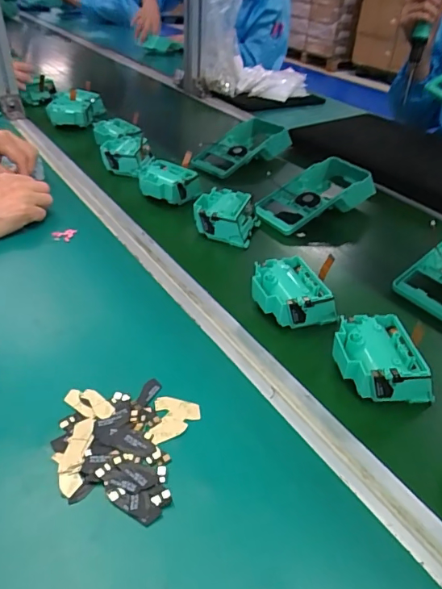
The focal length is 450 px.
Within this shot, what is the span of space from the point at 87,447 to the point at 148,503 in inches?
2.49

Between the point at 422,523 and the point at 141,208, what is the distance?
0.605 meters

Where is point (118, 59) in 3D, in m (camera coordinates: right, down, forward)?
(-0.347, -0.792, 1.523)

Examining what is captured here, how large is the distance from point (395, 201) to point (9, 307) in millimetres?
588

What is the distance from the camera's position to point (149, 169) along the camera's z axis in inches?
26.32

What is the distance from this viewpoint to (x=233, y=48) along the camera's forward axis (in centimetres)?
117.3

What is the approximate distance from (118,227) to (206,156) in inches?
11.49

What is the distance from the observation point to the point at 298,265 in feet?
1.630

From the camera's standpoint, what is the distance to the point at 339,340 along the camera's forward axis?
0.406 metres

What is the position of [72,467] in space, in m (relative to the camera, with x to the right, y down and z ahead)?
(-0.105, 0.122, 0.318)

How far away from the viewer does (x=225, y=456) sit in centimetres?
33.8

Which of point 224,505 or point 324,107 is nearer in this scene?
point 224,505

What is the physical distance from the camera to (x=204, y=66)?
4.347 feet

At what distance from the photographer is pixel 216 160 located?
32.14 inches

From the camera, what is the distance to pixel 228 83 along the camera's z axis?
1.160 meters

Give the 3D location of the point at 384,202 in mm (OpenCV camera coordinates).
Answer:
(266, -149, 736)

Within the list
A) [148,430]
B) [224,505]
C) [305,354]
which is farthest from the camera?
[305,354]

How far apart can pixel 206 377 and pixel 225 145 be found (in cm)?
55.5

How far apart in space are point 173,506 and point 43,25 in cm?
247.6

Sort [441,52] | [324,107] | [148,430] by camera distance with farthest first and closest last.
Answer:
[324,107] → [441,52] → [148,430]

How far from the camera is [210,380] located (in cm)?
39.1

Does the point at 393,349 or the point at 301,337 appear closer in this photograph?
the point at 393,349

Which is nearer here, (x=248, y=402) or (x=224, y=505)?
(x=224, y=505)
